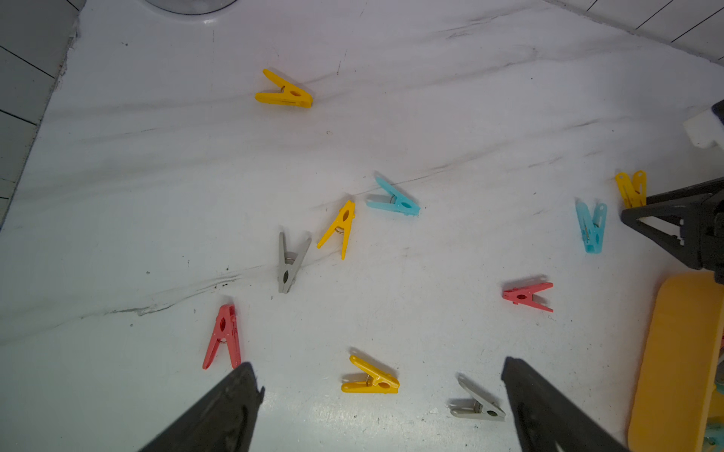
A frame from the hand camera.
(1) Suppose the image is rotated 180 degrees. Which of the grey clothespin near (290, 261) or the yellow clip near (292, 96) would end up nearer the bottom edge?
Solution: the yellow clip
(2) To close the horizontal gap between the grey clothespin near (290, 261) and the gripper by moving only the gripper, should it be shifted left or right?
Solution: left
